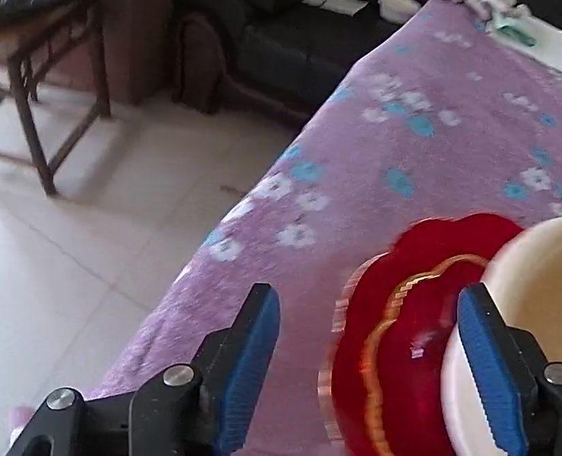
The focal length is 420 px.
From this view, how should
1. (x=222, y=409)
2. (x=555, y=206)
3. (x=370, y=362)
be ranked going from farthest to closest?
(x=555, y=206)
(x=370, y=362)
(x=222, y=409)

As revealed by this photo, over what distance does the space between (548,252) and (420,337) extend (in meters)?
0.068

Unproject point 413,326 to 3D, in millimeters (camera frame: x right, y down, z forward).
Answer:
(59, 46, 181)

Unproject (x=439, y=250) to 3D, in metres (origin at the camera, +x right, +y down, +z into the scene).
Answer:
(0.080, 0.013, 0.203)

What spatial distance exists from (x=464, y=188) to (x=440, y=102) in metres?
0.099

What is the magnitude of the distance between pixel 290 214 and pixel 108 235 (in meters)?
0.992

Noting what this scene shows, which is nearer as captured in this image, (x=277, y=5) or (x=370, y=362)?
(x=370, y=362)

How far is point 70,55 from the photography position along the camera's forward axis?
1248 millimetres

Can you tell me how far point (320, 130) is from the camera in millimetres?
312

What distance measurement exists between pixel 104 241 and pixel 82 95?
25.97 inches

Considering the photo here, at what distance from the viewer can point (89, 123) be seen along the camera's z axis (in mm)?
1291

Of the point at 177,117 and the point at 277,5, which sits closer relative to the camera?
the point at 277,5

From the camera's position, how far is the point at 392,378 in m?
0.168

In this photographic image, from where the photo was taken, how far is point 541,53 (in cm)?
51.8

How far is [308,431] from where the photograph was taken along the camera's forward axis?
0.179 m

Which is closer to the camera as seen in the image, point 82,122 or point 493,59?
point 493,59

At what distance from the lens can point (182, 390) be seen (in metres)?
0.079

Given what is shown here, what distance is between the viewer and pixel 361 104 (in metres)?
0.336

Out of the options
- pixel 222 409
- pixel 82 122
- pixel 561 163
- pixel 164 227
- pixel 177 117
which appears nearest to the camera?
pixel 222 409

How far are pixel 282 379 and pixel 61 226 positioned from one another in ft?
3.661

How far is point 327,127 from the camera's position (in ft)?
1.034

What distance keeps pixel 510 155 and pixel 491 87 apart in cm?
12.8

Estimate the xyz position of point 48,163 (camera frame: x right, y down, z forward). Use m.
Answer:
(-0.726, -0.172, 1.145)
